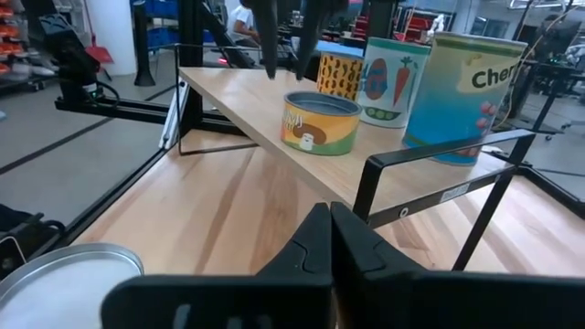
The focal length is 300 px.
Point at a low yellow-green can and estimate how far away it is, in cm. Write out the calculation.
Pixel: (318, 122)
Edges: (283, 116), (355, 131)
Span in the image = sqrt((355 - 283)^2 + (131 - 116)^2) = 74 px
Physical span: about 5.9 cm
Distance = focal length * physical span / span in the image = 300 * 5.9 / 74 = 23.9 cm
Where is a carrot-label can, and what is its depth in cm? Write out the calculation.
Pixel: (393, 82)
Edges: (383, 126), (399, 41)
Span in the image = sqrt((399 - 383)^2 + (126 - 41)^2) = 86 px
Physical span: about 8.5 cm
Distance = focal length * physical span / span in the image = 300 * 8.5 / 86 = 29.7 cm
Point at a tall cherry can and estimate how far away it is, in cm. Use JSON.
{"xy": [466, 82], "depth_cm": 22.3}
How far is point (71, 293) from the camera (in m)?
0.15
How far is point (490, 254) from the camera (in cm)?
38.8
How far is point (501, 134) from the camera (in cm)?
23.7
